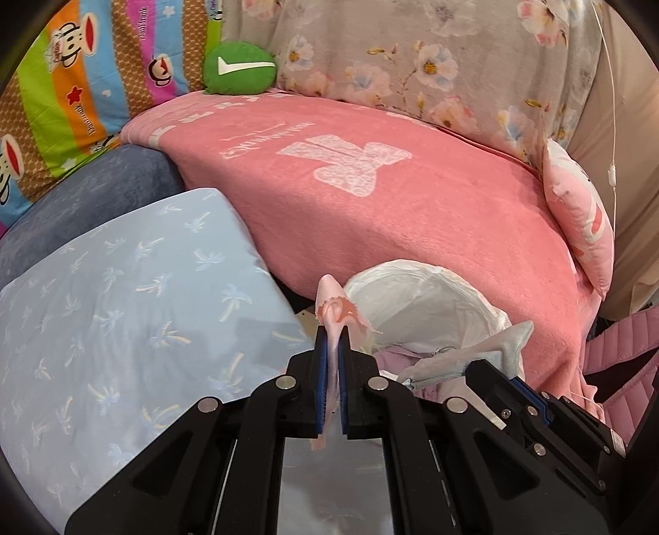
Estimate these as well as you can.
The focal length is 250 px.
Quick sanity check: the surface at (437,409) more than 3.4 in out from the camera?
No
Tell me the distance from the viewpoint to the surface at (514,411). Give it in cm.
8.3 cm from the camera.
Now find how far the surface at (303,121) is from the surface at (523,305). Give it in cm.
I'd say 66.8 cm.
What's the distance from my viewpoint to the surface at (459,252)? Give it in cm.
That's 32.9 cm.
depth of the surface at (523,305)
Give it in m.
Estimated at 0.290 m.
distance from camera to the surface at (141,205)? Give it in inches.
Looks like 21.5 in.
